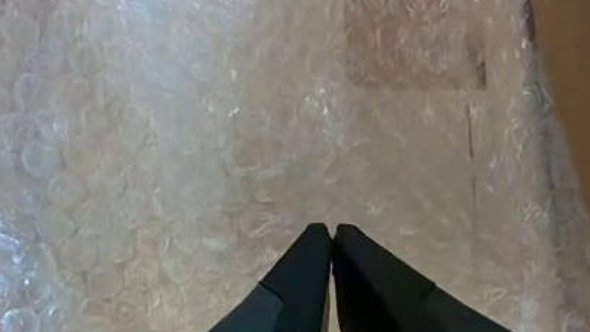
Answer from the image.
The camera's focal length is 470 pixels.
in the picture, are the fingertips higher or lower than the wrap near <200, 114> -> lower
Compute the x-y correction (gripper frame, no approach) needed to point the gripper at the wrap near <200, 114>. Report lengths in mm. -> 35 mm left; 28 mm up
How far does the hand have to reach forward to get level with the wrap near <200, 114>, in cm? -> 1.7 cm
